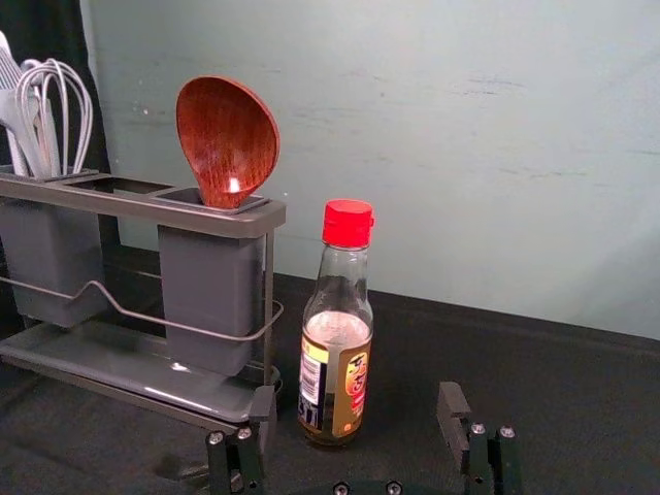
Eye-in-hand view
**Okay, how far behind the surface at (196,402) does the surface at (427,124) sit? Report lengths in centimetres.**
around 44.1 cm

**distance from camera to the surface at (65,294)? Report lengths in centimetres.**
around 31.5 cm

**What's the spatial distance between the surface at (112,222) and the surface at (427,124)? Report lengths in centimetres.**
around 73.9 cm

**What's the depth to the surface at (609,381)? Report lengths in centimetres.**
around 38.6 cm

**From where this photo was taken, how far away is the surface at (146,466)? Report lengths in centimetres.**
around 25.8 cm

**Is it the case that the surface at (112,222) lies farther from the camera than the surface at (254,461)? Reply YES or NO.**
YES

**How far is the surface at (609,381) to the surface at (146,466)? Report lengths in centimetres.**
around 40.7 cm

